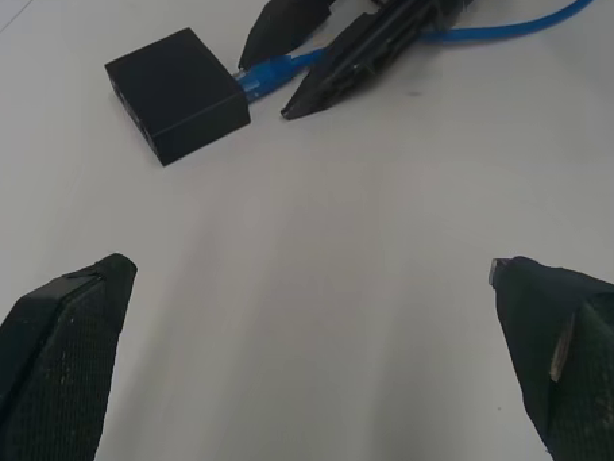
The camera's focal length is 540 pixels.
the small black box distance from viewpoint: 22.3 cm
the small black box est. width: 4.4 cm
